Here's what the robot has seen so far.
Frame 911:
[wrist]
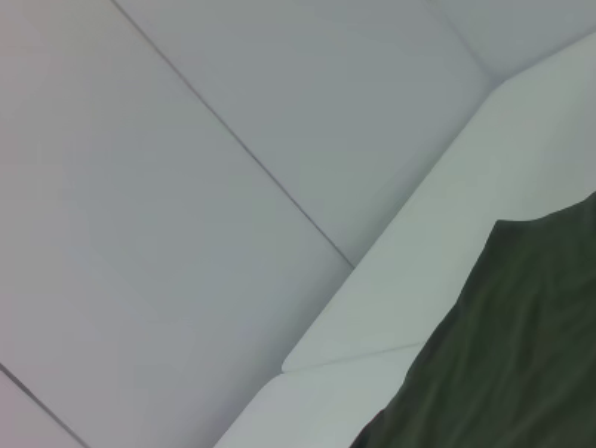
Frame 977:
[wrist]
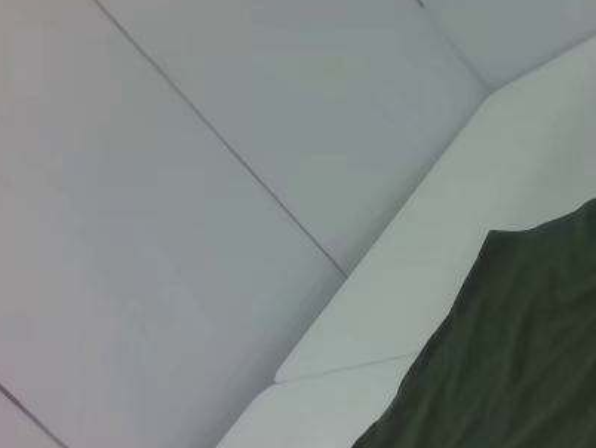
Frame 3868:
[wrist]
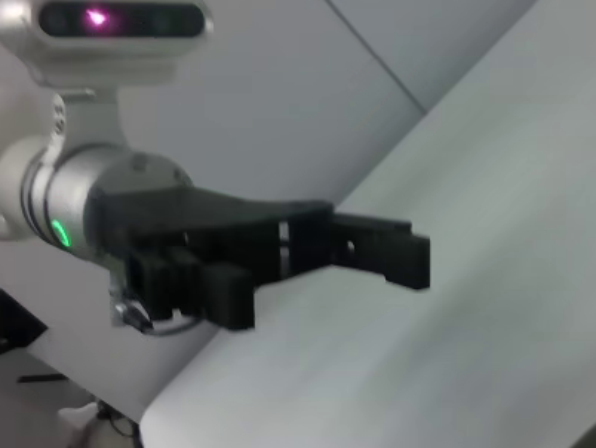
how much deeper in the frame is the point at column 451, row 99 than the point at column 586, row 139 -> 24.9 centimetres
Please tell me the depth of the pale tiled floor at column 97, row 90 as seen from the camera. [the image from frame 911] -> 107.6 centimetres
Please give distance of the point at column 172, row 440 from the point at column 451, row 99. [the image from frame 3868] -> 38.3 centimetres
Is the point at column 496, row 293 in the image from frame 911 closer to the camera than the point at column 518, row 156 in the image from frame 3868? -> no
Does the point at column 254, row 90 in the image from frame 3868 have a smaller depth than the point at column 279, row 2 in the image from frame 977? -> yes
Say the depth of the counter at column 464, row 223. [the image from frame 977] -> 98.9 centimetres
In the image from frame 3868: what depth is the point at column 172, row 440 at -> 71.0 centimetres
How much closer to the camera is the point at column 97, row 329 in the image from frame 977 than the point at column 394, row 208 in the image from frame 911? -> 23.8 centimetres
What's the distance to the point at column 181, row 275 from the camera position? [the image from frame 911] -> 108.7 centimetres
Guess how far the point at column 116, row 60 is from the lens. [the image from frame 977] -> 109.9 centimetres
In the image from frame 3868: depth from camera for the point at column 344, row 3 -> 84.4 centimetres
